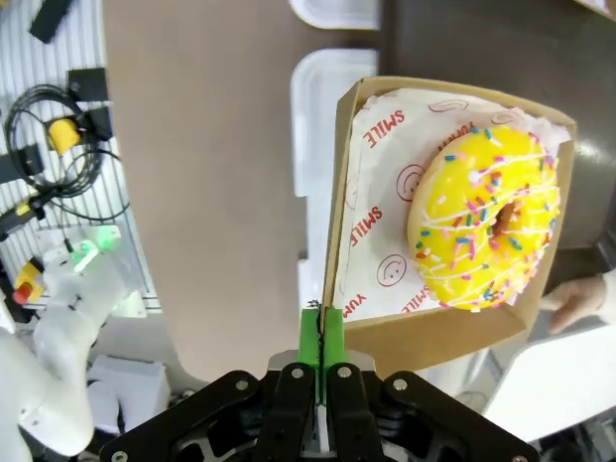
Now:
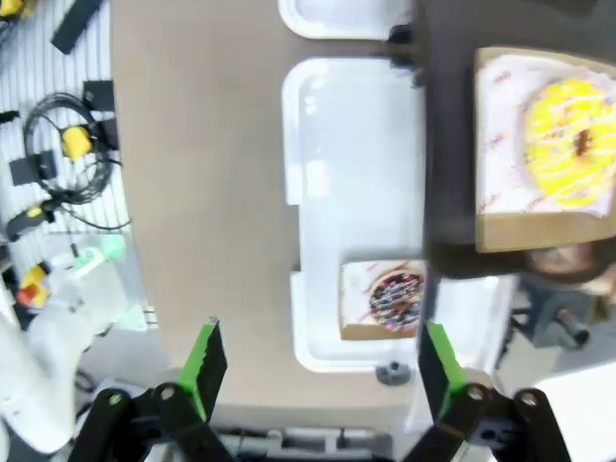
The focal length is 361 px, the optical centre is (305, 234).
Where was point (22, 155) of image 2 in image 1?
[5, 152]
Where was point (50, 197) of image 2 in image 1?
[37, 192]
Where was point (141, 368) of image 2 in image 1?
[131, 345]
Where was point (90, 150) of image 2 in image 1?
[78, 142]
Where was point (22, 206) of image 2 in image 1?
[8, 204]
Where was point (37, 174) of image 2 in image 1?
[22, 170]
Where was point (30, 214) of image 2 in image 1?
[18, 212]
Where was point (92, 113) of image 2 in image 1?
[79, 104]
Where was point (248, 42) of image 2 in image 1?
[251, 32]
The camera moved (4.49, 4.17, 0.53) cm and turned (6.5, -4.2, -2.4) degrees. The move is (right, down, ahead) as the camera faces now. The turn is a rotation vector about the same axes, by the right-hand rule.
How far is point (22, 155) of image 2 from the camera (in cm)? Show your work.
In image 1: (5, 152)
Lens distortion: too large to triangulate
Depth by eye ≈ 60.4 cm
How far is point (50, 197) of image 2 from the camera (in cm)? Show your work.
In image 1: (37, 192)
Lens distortion: too large to triangulate
Depth by eye ≈ 63.2 cm
